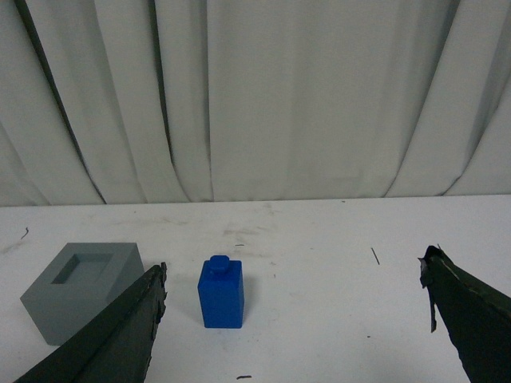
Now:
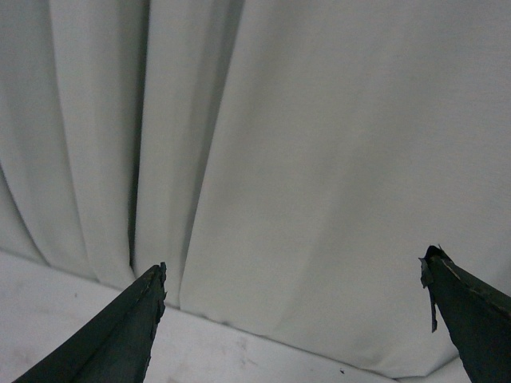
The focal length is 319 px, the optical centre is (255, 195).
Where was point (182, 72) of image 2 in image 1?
out of view
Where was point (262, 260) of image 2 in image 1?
[262, 118]
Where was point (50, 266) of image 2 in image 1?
[107, 201]
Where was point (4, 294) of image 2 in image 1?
[83, 223]
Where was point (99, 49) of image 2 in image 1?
out of view
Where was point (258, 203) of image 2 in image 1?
[248, 70]
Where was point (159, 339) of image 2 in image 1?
[207, 217]
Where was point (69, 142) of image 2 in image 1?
[114, 67]
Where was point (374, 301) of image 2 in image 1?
[343, 121]
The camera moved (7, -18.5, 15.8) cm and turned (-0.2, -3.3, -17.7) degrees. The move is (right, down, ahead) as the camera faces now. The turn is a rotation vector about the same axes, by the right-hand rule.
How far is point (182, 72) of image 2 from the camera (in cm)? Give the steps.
Match in image 1: out of view, so can't triangulate
Estimated depth ~ 25.1 cm
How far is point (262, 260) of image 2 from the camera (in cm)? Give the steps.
Match in image 1: (262, 118)
Lens distortion: small
With the camera's turn undone = (262, 118) rotated by (0.2, 3.3, 17.7) degrees = (304, 125)
Disparity in y = 125 - 260 = -135 px
Pixels from centre = 125 - 195 = -70 px
Depth = (focal length * move down - pixels from centre * move ahead) / disparity = (319 * (-18.5) - (-70) * 15.8) / (-135) = (-5901.5 - (-1106)) / (-135) = -4795.5 / (-135) = 35.5 cm
